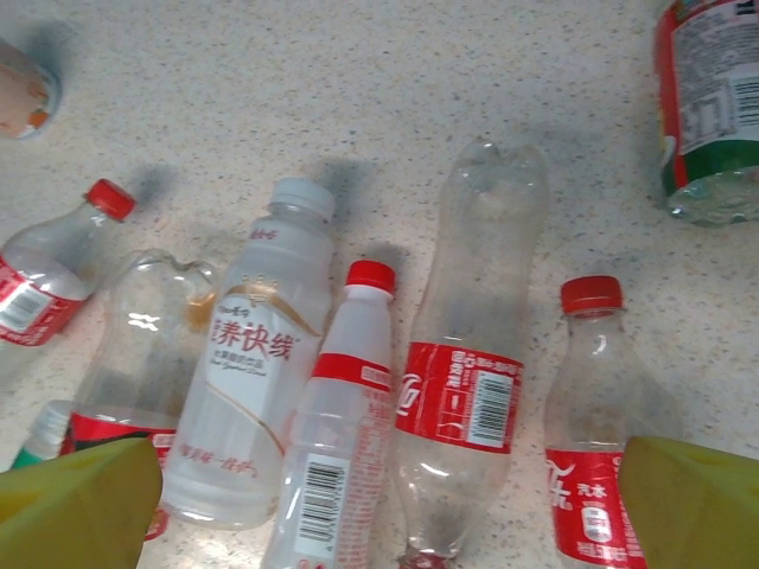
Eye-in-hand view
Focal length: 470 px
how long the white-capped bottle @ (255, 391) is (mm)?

Around 197 mm

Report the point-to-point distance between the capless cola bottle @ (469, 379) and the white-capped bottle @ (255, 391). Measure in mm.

Around 112 mm

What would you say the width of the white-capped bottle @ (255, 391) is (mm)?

Around 59 mm

